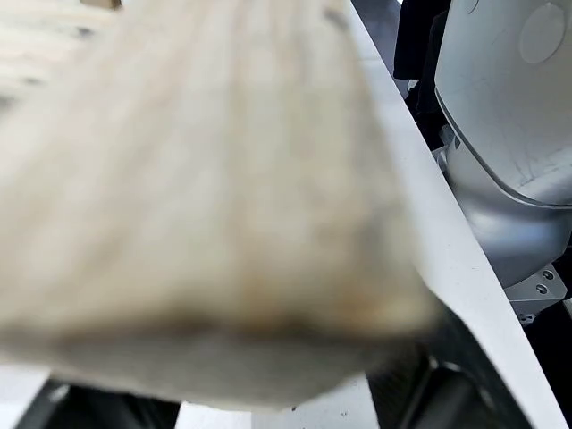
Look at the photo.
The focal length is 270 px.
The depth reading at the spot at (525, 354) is 5.4 inches.
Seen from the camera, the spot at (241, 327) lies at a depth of 3.5 inches.
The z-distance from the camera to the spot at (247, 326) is 3.5 inches.
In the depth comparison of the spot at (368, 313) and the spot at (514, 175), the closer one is the spot at (368, 313).
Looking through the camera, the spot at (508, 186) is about 6.7 inches away.
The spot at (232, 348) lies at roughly 3.4 inches from the camera.
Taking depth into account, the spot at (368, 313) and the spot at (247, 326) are 1.6 inches apart.
